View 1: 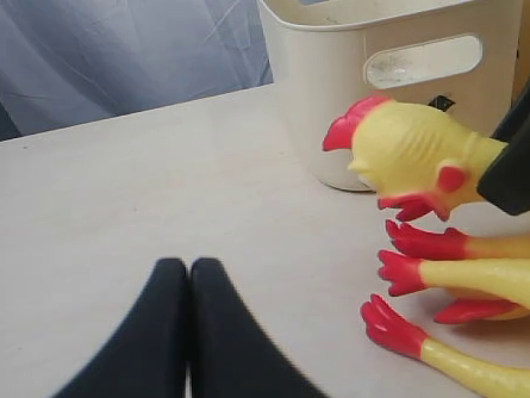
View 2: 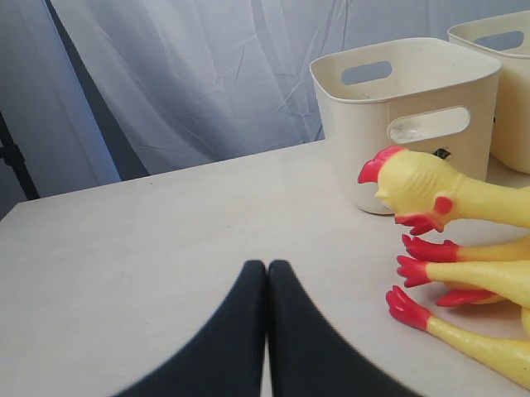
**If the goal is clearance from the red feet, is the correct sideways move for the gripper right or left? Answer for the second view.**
Left.

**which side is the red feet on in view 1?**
Right.

